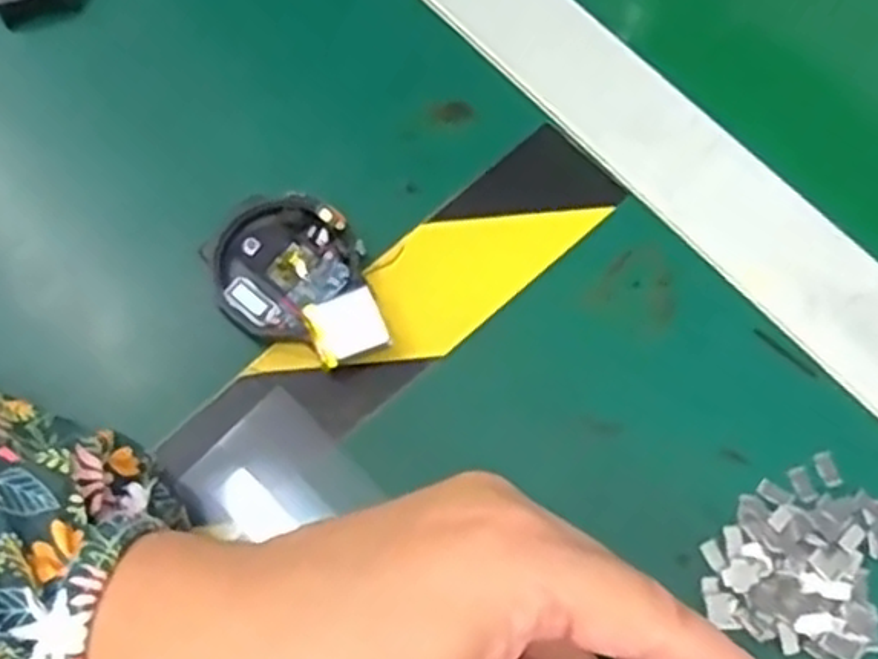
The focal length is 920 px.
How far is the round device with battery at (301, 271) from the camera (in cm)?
30.4
